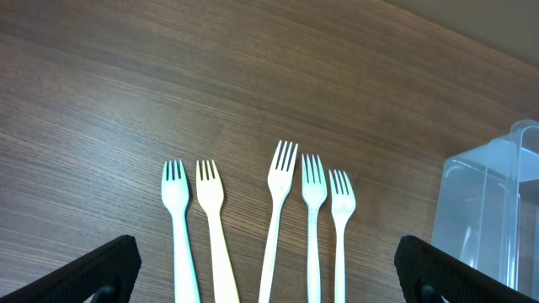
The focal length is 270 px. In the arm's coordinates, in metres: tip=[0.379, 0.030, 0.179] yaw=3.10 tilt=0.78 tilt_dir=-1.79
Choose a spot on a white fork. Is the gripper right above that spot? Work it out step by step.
White fork: pixel (283, 163)
Spot straight below the gripper: (235, 241)
Error right in the image ≈ 0.050 m
Error up in the image ≈ 0.083 m
Image right, in the arm's axes = (cos(yaw), sin(yaw)) = (cos(3.10), sin(3.10)) = (-0.999, 0.042)
Image up, in the arm's axes = (-sin(yaw), cos(yaw)) = (-0.042, -0.999)
Move = error right * image right + error up * image up = 0.050 * (-0.999, 0.042) + 0.083 * (-0.042, -0.999) = (-0.053, -0.081) m
Goal = tip + move = (0.379, 0.030) + (-0.053, -0.081) = (0.326, -0.051) m
Length of the move = sqrt((-0.053)^2 + (-0.081)^2) = 0.097 m
Lined up (within 0.02 m)? 0.097 >= 0.02, so no
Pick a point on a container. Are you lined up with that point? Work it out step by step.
Container: pixel (485, 231)
Spot straight below the gripper: (235, 241)
Error right in the image ≈ 0.235 m
Error up in the image ≈ 0.011 m
Image right, in the arm's axes = (cos(yaw), sin(yaw)) = (cos(3.10), sin(3.10)) = (-0.999, 0.042)
Image up, in the arm's axes = (-sin(yaw), cos(yaw)) = (-0.042, -0.999)
Move = error right * image right + error up * image up = 0.235 * (-0.999, 0.042) + 0.011 * (-0.042, -0.999) = (-0.235, -0.001) m
Goal = tip + move = (0.379, 0.030) + (-0.235, -0.001) = (0.144, 0.029) m
Length of the move = sqrt((-0.235)^2 + (-0.001)^2) = 0.235 m
Lined up (within 0.02 m)? 0.235 >= 0.02, so no
